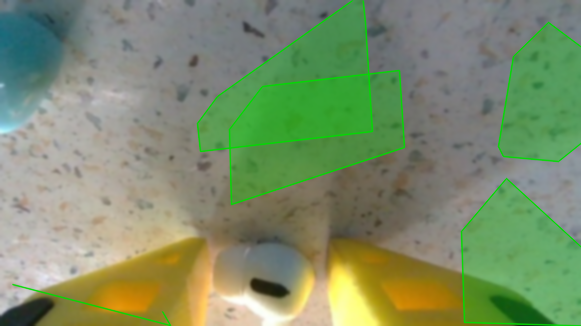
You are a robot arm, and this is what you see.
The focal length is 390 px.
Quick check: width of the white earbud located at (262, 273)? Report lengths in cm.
Probably around 2.1 cm.
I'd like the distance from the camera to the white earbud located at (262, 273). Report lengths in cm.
Roughly 8.4 cm.
